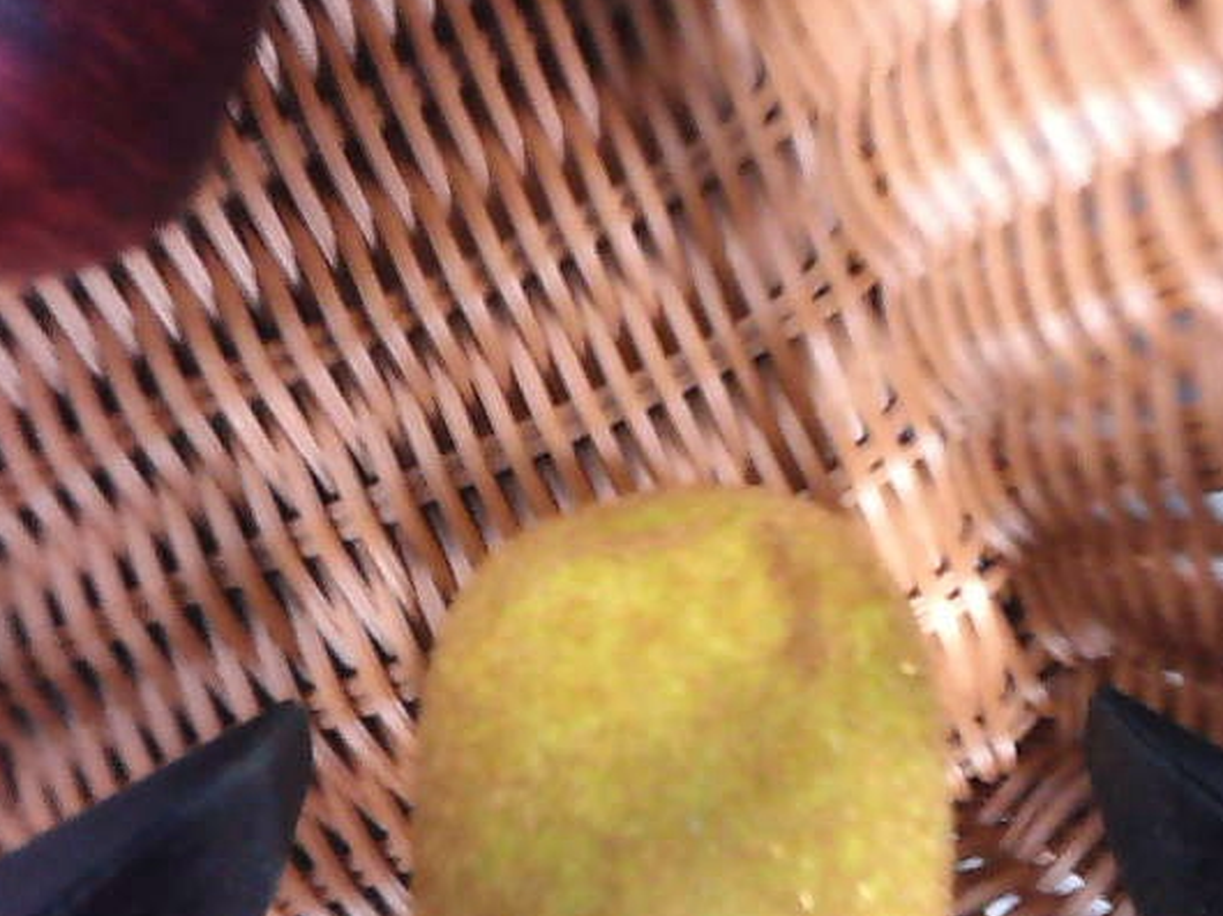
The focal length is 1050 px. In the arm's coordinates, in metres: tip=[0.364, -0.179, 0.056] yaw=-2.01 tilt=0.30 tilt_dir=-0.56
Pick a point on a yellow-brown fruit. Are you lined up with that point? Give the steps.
Yellow-brown fruit: pixel (681, 776)
Spot straight below the gripper: (711, 723)
Offset right in the image: about -0.004 m
Offset up in the image: about 0.002 m
Image right, in the arm's axes = (cos(yaw), sin(yaw)) = (cos(-2.01), sin(-2.01)) = (-0.425, -0.905)
Image up, in the arm's axes = (-sin(yaw), cos(yaw)) = (0.905, -0.425)
Move = offset right * image right + offset up * image up = -0.004 * (-0.425, -0.905) + 0.002 * (0.905, -0.425) = (0.004, 0.003) m
New position = tip + move = (0.364, -0.179) + (0.004, 0.003) = (0.368, -0.176) m
Distance to move = sqrt(0.004^2 + 0.003^2) = 0.005 m
Lined up (within 0.02 m)? 0.005 < 0.02, so yes
